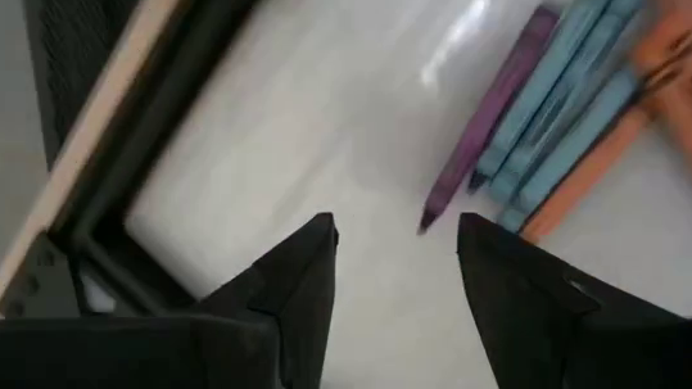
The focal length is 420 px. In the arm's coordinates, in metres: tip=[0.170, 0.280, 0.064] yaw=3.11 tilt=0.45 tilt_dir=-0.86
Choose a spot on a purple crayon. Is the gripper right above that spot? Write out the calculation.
Purple crayon: at (529, 46)
Where the gripper would land: (426, 208)
Offset right in the picture ≈ 0.036 m
Offset up in the picture ≈ 0.057 m
Picture right, in the arm's axes = (cos(yaw), sin(yaw)) = (cos(3.11), sin(3.11)) = (-1.000, 0.032)
Picture up, in the arm's axes = (-sin(yaw), cos(yaw)) = (-0.032, -1.000)
Move = offset right * picture right + offset up * picture up = 0.036 * (-1.000, 0.032) + 0.057 * (-0.032, -1.000) = (-0.038, -0.056) m
Goal = tip + move = (0.170, 0.280) + (-0.038, -0.056) = (0.132, 0.224) m
Distance to move = sqrt((-0.038)^2 + (-0.056)^2) = 0.068 m
Lined up (within 0.02 m)? 0.068 >= 0.02, so no
